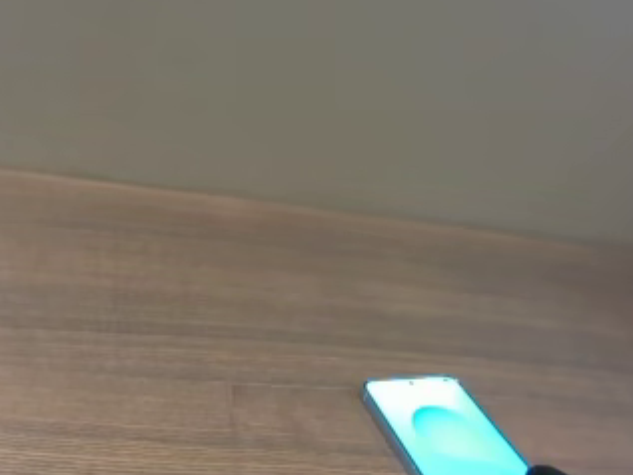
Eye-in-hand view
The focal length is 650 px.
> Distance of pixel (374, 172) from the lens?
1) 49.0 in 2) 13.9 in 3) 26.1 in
3
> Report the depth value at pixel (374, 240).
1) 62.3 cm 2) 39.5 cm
1
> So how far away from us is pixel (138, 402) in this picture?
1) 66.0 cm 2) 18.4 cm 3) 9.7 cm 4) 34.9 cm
4
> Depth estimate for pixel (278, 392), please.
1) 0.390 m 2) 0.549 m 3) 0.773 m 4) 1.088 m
1
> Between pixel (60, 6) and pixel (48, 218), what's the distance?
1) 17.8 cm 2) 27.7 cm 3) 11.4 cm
1
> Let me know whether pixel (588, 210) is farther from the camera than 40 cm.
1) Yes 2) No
1
